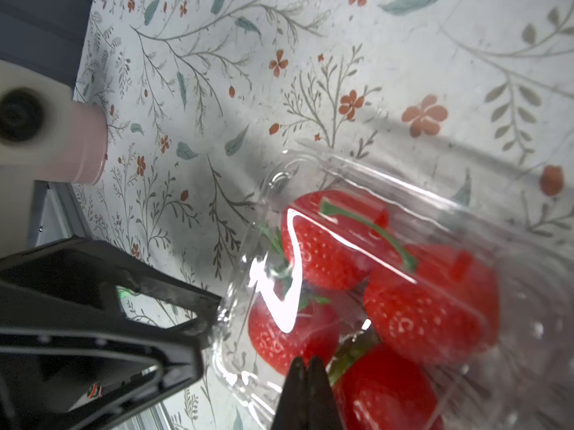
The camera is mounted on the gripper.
Please find the distance between the glossy red strawberry seen at 385,397 and the gripper's fingertips.
A: 5.2 centimeters
B: 10.7 centimeters
C: 2.6 centimeters
C
What left-right shift would put the TCP in line with the container seen at 434,307?
A: left 3.6 centimeters
B: right 3.6 centimeters
B
For the container seen at 434,307, give the up-or-down offset from the gripper's boresight in the wrist image.
A: up 3.0 centimeters
B: down 3.0 centimeters
A
